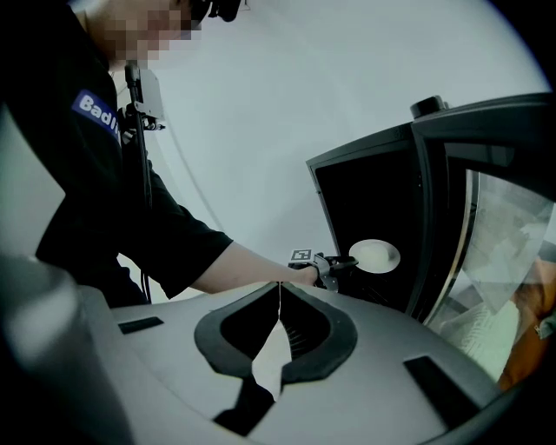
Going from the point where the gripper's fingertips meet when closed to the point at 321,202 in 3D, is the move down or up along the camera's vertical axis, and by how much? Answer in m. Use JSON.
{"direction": "up", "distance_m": 0.118}

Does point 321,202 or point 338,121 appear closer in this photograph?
point 321,202

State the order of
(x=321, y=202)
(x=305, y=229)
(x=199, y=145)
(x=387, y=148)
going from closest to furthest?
(x=387, y=148), (x=321, y=202), (x=199, y=145), (x=305, y=229)

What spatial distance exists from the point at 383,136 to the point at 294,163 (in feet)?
1.987

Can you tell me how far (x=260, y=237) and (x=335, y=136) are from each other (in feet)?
2.585

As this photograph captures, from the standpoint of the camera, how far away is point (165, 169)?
0.594 m

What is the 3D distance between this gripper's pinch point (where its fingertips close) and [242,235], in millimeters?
677

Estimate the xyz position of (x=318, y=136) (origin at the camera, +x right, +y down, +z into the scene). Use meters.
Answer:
(0.229, -0.498, 0.686)

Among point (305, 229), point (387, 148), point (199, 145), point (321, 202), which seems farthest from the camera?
point (305, 229)

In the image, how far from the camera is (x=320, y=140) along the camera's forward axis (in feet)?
2.274

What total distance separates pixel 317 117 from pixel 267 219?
68.8cm

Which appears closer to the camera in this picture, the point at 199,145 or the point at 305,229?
the point at 199,145

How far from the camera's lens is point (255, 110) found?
58.9cm

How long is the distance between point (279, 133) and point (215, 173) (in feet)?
1.340

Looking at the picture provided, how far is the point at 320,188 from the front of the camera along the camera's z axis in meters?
0.406

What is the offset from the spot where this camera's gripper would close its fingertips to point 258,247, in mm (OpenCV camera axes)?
(-123, 110, 677)

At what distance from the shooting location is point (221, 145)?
607 mm

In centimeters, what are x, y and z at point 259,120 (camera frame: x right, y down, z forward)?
(-11.1, -54.5, 60.8)

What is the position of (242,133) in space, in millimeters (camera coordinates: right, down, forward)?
(-197, -465, 611)

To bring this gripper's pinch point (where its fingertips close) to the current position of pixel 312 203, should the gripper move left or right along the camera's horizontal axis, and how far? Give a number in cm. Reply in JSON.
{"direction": "right", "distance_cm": 20.5}

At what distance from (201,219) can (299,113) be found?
0.828m

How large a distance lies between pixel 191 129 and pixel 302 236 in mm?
908

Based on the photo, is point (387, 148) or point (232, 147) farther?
point (232, 147)

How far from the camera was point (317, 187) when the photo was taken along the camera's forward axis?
0.417 metres

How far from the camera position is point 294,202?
2.489 ft

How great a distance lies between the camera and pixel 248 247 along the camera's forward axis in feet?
2.529

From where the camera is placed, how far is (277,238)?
793mm
